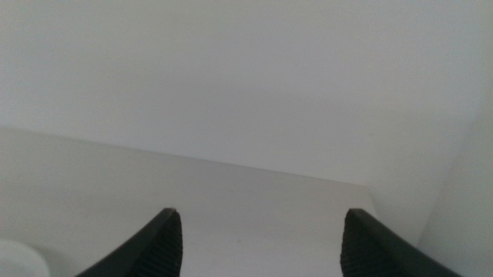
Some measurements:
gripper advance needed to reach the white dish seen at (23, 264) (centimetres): 22.6
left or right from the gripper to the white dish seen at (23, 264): left
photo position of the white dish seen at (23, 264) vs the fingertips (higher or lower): lower
